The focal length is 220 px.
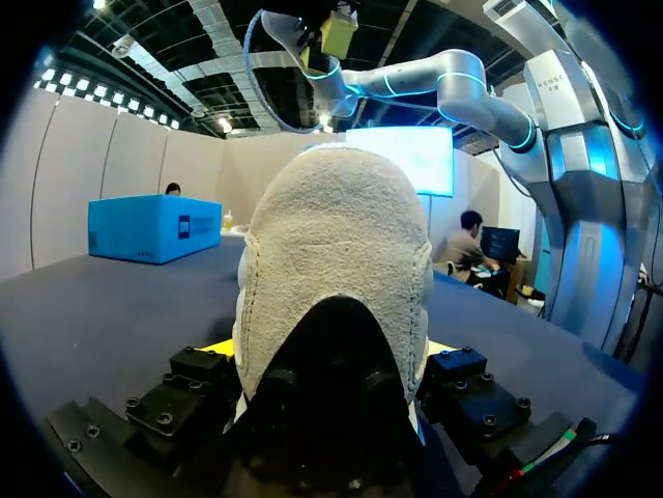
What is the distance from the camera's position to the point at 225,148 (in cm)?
239.0

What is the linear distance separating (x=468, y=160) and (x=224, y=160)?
306.3 centimetres

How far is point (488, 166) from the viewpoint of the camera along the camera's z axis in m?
2.216

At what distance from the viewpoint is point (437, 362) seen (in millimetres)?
70

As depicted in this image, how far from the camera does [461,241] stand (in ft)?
5.638

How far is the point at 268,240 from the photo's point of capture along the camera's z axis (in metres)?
0.061

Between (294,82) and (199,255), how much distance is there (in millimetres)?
4603

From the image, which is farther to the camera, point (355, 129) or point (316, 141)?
point (316, 141)

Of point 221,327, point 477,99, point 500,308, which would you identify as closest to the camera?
point 221,327

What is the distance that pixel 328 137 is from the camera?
7.198 ft

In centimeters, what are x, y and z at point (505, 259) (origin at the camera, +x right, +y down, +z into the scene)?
(192.1, 6.3, 184.3)

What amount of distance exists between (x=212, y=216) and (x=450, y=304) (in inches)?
25.93

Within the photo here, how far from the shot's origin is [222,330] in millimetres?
173

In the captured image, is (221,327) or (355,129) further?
(355,129)

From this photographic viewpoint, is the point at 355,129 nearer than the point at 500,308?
No

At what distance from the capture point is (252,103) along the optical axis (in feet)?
12.190

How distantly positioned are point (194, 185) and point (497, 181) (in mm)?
4040

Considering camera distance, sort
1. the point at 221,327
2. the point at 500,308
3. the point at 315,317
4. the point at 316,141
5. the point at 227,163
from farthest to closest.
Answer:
1. the point at 227,163
2. the point at 316,141
3. the point at 500,308
4. the point at 221,327
5. the point at 315,317

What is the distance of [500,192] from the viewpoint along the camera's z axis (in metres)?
2.332

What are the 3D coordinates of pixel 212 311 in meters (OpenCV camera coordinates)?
(-0.125, 0.062, 0.205)

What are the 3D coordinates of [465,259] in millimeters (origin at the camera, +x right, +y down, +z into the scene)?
(1216, 52, 1698)

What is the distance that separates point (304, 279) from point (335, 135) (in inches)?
98.99

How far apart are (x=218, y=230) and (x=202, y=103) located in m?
5.187
